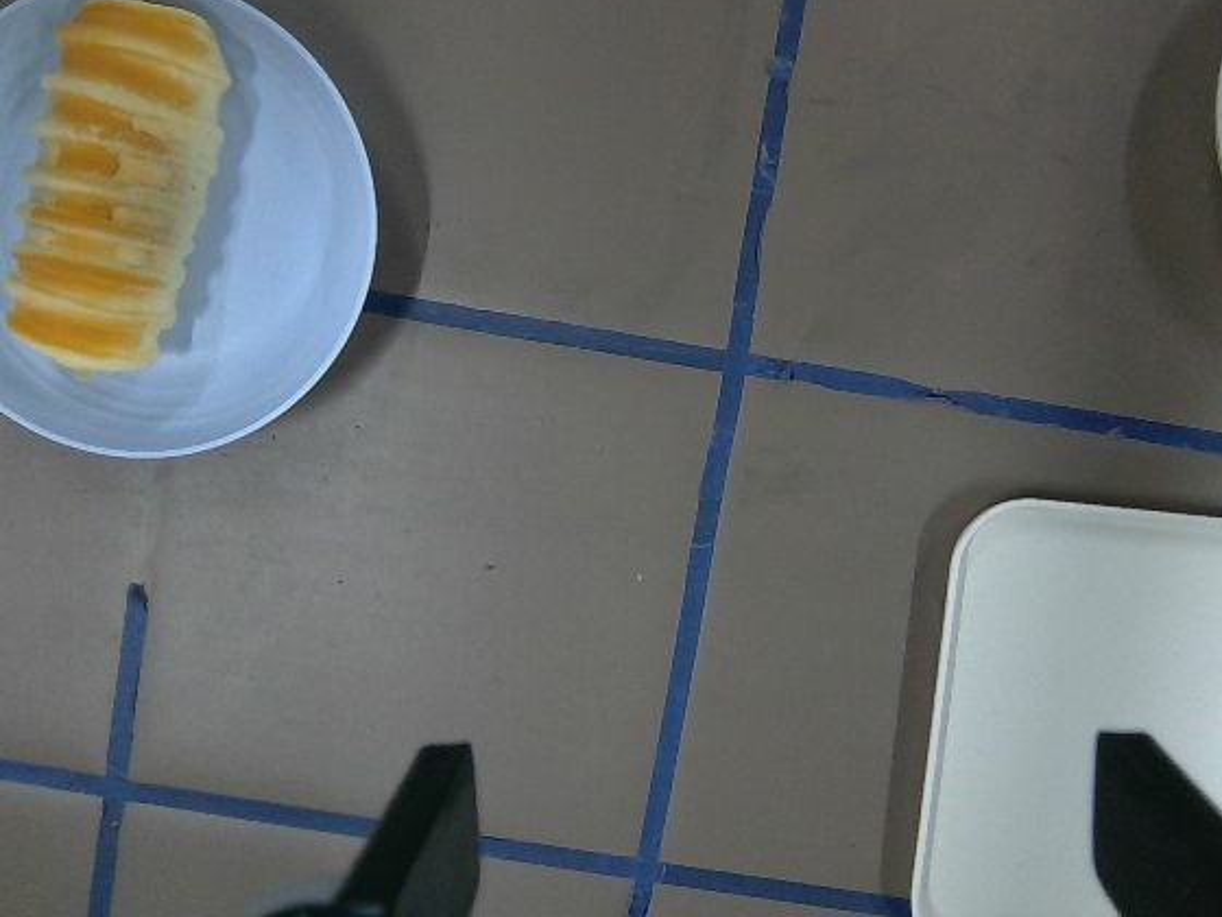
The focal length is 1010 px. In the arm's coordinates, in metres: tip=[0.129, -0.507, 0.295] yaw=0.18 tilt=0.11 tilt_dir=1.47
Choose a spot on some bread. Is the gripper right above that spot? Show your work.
Bread: pixel (108, 184)
Spot straight below the gripper: (713, 517)
Error right in the image: about -0.235 m
Error up in the image: about 0.144 m
Image right, in the arm's axes = (cos(yaw), sin(yaw)) = (cos(0.18), sin(0.18)) = (0.984, 0.179)
Image up, in the arm's axes = (-sin(yaw), cos(yaw)) = (-0.179, 0.984)
Move = error right * image right + error up * image up = -0.235 * (0.984, 0.179) + 0.144 * (-0.179, 0.984) = (-0.257, 0.100) m
Goal = tip + move = (0.129, -0.507) + (-0.257, 0.100) = (-0.128, -0.407) m
Length of the move = sqrt((-0.257)^2 + 0.100^2) = 0.276 m
Lined up (within 0.02 m)? 0.276 >= 0.02, so no
